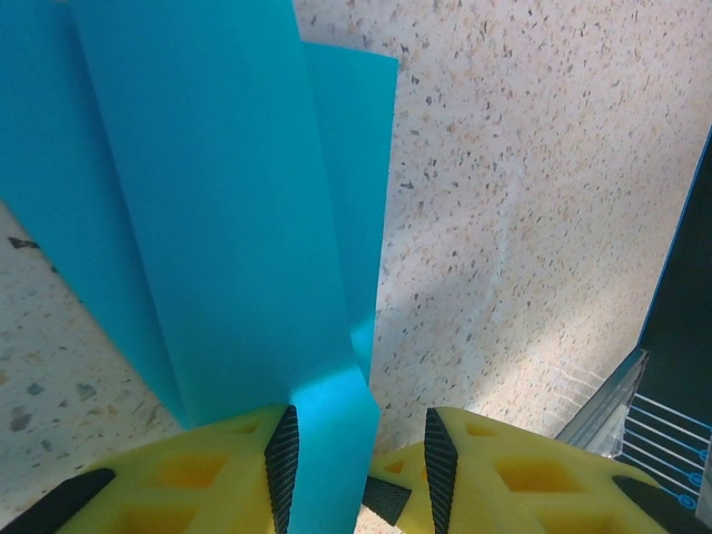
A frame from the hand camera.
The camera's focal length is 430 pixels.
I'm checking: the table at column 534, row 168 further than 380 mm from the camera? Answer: No.
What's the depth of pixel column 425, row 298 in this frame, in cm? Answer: 14.5 cm.
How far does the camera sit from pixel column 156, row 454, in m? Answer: 0.068 m.
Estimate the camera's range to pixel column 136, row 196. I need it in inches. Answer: 2.7 in.
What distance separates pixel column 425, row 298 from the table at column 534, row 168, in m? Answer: 0.072 m.
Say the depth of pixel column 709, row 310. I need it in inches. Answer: 17.9 in.
